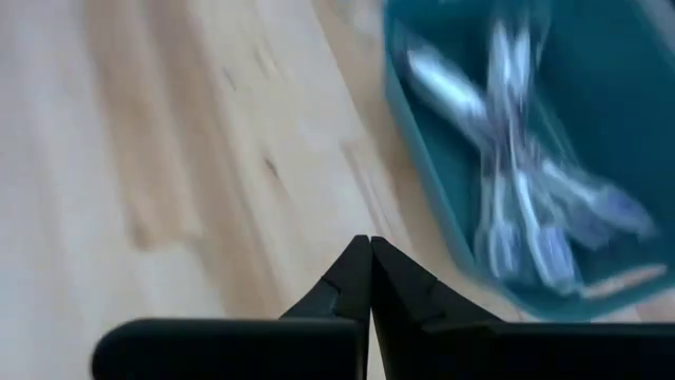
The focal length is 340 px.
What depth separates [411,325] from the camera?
0.06 metres

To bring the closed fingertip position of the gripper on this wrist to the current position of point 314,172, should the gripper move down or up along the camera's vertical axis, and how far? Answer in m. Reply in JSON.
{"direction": "up", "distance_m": 0.032}

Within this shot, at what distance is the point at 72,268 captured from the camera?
216 mm

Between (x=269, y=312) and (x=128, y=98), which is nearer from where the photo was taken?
(x=269, y=312)

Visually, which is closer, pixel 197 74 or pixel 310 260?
pixel 310 260

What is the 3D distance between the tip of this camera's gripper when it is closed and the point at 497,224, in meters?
0.13

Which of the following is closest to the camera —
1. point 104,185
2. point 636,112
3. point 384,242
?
point 384,242

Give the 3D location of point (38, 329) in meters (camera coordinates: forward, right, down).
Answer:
(0.207, -0.183, 0.084)

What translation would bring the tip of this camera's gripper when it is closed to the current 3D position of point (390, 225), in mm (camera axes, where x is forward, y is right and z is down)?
(126, 25, 4)

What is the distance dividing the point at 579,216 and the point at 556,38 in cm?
13.0

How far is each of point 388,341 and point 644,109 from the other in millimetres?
222

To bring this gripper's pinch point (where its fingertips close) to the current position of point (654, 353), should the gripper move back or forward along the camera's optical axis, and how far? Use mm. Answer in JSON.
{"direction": "back", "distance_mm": 73}

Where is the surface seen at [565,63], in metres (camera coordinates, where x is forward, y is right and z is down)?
(0.238, 0.159, -0.090)

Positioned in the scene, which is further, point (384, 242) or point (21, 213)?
point (21, 213)

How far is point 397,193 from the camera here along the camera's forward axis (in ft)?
0.79

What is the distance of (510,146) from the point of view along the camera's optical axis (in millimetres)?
210

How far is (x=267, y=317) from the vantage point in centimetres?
21.8

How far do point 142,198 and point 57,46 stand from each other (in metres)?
0.14

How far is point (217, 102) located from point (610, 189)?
0.27 m

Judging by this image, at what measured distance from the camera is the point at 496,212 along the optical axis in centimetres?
20.7

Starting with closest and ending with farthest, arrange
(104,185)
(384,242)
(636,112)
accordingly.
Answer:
1. (384,242)
2. (636,112)
3. (104,185)

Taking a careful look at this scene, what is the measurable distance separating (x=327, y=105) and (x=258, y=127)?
52mm

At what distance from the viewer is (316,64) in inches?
10.17

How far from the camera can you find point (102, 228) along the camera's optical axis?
8.77 inches

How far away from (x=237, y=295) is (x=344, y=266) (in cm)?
16.0

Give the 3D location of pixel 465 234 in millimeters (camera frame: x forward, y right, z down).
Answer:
(230, 85, 28)

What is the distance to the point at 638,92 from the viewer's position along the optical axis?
0.20m
